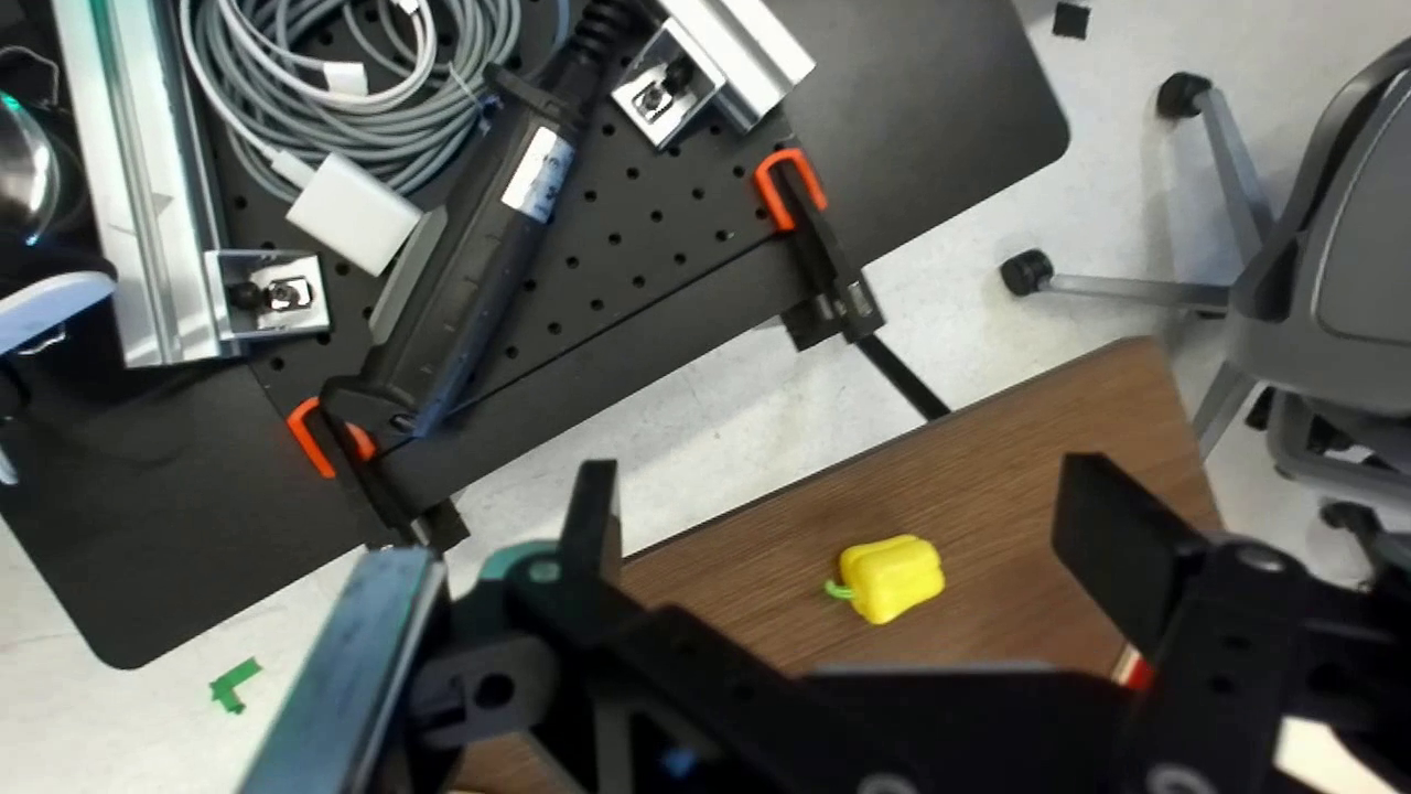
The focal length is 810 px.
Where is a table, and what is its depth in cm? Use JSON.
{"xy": [1014, 475], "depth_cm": 54.6}
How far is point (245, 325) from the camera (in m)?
0.37
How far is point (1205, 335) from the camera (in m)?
1.33
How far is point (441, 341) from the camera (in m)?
0.37
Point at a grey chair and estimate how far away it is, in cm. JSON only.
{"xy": [1367, 265], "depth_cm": 82.1}
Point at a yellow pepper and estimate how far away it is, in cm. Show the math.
Pixel: (892, 576)
Edge pixels: (844, 599), (935, 547)
Span in the image = sqrt((935 - 844)**2 + (599 - 547)**2) = 105 px
Real span ~ 6.6 cm
Distance from the camera = focal length * real span / span in the image = 810 * 6.6 / 105 = 50.9 cm
